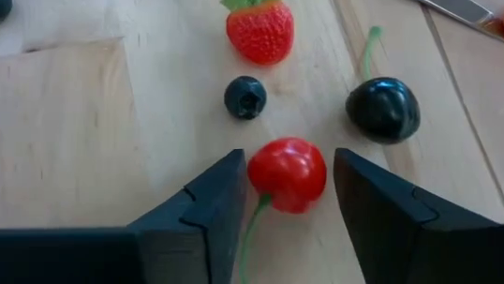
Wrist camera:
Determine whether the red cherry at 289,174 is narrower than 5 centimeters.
yes
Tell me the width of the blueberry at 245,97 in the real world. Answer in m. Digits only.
0.015
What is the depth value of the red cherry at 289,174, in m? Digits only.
0.096
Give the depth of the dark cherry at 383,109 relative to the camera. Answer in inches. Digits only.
4.1
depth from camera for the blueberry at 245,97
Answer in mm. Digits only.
106
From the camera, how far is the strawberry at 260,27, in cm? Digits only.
10.7
